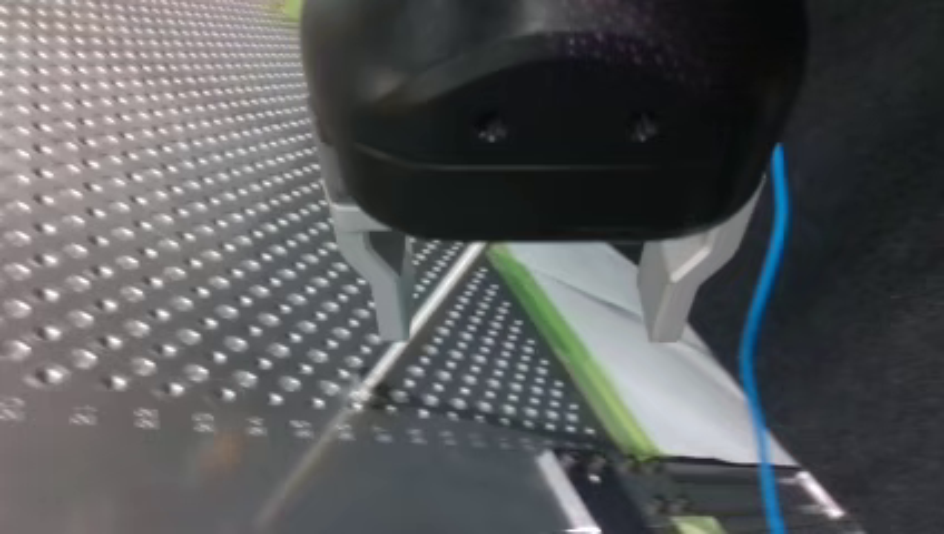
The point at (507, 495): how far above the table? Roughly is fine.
0.00 metres
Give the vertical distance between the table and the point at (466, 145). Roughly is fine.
0.16 metres
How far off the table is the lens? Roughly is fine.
0.18 metres
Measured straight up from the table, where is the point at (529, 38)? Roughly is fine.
0.18 metres
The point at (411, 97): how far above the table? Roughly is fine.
0.16 metres
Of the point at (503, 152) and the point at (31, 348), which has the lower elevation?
the point at (31, 348)
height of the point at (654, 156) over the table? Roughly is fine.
0.17 metres
